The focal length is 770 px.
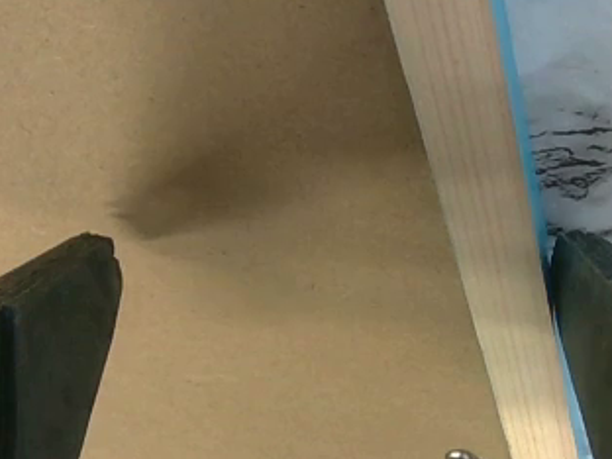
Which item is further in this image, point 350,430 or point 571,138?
point 350,430

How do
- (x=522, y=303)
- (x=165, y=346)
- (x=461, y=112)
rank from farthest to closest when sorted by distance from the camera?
1. (x=165, y=346)
2. (x=522, y=303)
3. (x=461, y=112)

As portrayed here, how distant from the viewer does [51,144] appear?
165 mm

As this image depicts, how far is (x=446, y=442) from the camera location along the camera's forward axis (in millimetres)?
202

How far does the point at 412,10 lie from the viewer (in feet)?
0.388

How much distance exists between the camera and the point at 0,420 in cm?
10.7

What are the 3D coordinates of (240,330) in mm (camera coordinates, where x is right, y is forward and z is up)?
(-16, 192, -24)

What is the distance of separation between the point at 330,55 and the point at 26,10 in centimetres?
5.8

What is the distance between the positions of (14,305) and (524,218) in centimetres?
8.3

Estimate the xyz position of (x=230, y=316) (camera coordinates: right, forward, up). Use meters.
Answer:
(-0.018, 0.189, -0.021)

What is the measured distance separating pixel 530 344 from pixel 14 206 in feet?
0.386

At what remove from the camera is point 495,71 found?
0.119 metres

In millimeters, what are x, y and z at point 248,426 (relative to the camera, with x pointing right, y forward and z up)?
(-15, 217, -53)

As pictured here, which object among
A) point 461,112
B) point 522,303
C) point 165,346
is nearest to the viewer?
point 461,112

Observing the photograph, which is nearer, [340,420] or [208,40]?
[208,40]

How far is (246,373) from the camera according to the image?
0.203m

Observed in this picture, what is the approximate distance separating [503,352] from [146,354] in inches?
3.71

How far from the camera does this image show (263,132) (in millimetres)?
151

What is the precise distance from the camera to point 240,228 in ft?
0.555

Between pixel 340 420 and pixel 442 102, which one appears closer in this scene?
pixel 442 102

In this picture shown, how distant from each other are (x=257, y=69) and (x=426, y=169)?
0.037m

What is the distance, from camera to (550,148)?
140 mm
